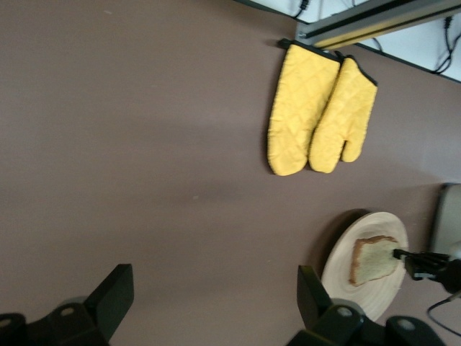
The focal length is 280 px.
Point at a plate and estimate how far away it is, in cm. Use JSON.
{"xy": [375, 295], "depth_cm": 75.6}
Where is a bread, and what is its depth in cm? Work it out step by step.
Pixel: (373, 261)
Opposite edges: (373, 280), (375, 236)
Apparent size = √((375 - 373)² + (280 - 236)²) = 44 px
Actual size ≈ 11.4 cm
Distance from the camera = focal length · actual size / apparent size = 280 · 11.4 / 44 = 72.5 cm
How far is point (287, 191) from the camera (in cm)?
54.6
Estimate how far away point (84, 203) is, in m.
0.377
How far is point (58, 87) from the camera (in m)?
0.341
